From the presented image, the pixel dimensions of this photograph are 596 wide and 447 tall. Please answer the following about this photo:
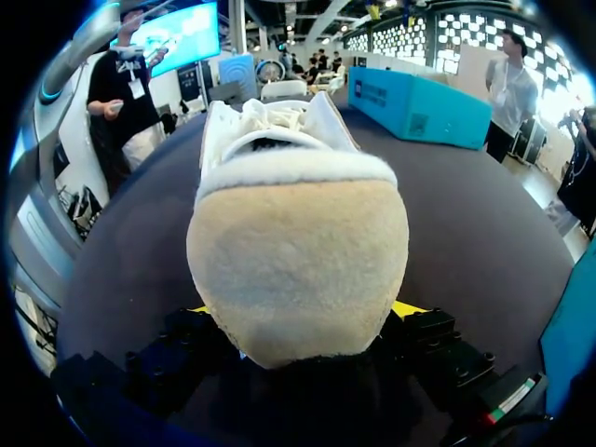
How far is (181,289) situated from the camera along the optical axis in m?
0.137

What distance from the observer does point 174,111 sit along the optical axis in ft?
8.869

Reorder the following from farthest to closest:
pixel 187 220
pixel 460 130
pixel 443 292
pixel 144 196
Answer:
pixel 460 130 > pixel 144 196 > pixel 187 220 > pixel 443 292

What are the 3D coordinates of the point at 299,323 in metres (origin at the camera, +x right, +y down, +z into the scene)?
(-0.004, 0.031, 0.058)

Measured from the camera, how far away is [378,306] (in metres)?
0.062

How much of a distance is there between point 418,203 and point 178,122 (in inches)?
168.94

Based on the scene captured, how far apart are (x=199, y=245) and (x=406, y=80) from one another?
0.398 meters

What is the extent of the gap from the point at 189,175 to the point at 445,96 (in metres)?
0.505

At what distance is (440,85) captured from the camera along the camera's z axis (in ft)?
0.784

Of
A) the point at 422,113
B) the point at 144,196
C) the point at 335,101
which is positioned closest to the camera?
the point at 144,196

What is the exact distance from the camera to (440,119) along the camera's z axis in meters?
0.298

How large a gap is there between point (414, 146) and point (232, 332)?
0.398 meters

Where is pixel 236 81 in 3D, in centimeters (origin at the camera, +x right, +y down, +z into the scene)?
(-108.8, -213.5, 208.9)

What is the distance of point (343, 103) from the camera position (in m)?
0.572

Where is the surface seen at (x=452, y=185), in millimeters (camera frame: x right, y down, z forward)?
(209, -64, 231)

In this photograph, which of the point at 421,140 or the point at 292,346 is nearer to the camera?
the point at 292,346

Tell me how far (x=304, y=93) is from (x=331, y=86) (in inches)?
32.28

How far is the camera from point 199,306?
0.128m

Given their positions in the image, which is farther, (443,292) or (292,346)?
(443,292)

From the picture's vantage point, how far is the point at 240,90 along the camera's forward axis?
7.250 feet

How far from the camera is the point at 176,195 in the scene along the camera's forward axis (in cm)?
23.4

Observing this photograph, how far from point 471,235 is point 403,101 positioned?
0.906ft
